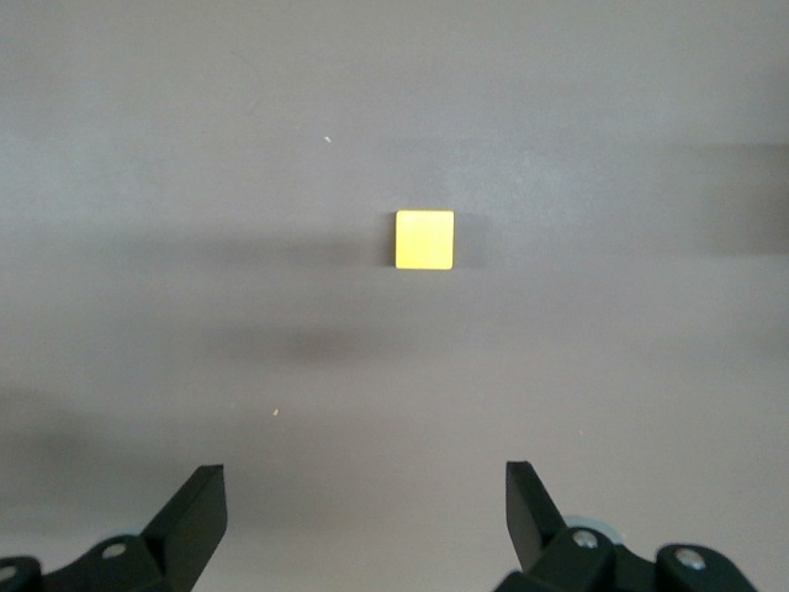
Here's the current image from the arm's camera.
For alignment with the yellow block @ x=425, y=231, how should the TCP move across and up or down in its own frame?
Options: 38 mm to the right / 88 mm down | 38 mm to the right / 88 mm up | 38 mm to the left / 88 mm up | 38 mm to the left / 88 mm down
38 mm to the right / 88 mm up
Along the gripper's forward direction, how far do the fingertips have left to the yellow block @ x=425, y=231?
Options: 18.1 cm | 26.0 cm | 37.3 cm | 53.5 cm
26.0 cm
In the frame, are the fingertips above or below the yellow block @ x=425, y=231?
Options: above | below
below
